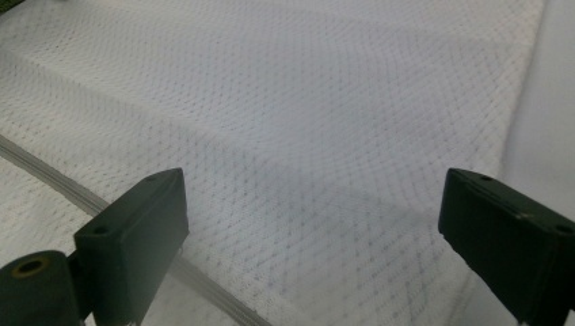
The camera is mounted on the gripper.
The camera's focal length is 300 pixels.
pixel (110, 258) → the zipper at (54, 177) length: 6.7 inches.
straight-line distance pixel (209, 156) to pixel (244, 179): 1.2 inches.
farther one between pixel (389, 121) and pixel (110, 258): Pixel (389, 121).
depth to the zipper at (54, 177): 7.4 inches.
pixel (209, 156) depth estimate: 7.2 inches.
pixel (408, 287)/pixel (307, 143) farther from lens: Pixel (307, 143).
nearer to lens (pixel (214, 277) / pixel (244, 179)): Pixel (214, 277).
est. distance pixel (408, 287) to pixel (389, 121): 3.7 inches.
